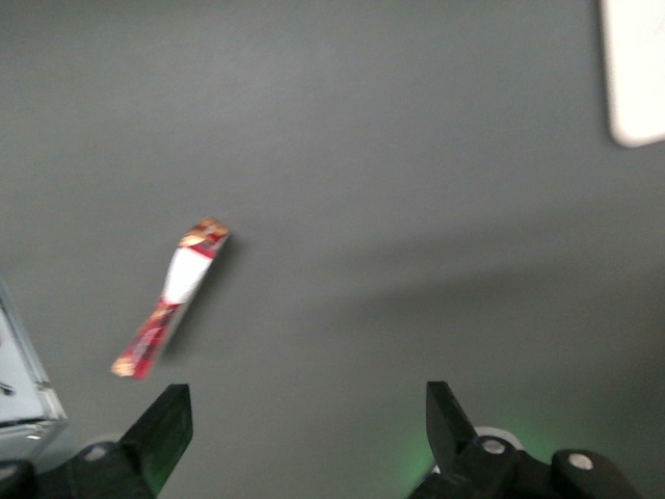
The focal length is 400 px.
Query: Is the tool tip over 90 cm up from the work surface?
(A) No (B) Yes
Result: (A)
